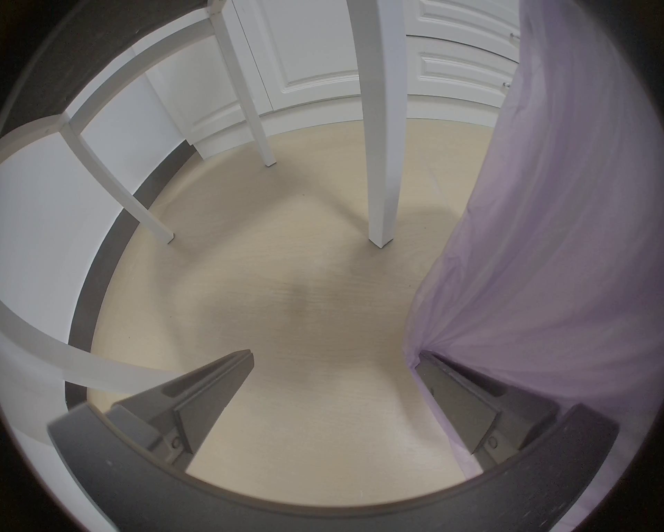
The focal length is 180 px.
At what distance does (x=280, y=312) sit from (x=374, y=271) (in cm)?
13.0

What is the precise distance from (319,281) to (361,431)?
0.179 m

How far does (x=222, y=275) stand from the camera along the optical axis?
0.266 meters

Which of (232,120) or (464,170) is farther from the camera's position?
(232,120)

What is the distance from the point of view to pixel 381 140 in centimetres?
11.6

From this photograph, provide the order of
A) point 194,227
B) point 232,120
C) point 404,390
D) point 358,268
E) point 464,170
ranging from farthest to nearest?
1. point 232,120
2. point 194,227
3. point 464,170
4. point 358,268
5. point 404,390

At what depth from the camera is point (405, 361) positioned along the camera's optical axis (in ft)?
0.544

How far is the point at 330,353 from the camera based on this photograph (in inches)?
7.26

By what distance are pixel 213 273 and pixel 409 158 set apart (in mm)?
449

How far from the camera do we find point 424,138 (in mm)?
375

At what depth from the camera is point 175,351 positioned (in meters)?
0.213

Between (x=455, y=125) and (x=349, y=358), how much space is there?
2.349 feet

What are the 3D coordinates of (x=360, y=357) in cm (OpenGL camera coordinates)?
(3.1, -9.6, -17.7)

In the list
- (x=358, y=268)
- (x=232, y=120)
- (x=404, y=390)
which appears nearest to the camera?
(x=404, y=390)

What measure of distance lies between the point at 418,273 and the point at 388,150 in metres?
0.149

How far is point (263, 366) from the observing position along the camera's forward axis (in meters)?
0.188

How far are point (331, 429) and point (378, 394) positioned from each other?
61 millimetres

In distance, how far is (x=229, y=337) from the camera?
0.696ft

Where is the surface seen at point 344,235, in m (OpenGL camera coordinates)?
(0.020, 0.046, -0.259)

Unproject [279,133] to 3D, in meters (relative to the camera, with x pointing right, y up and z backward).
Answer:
(-0.187, 0.476, -0.535)

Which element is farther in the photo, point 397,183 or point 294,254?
point 294,254

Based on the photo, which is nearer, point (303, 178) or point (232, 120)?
point (303, 178)

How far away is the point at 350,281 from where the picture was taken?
0.731 ft
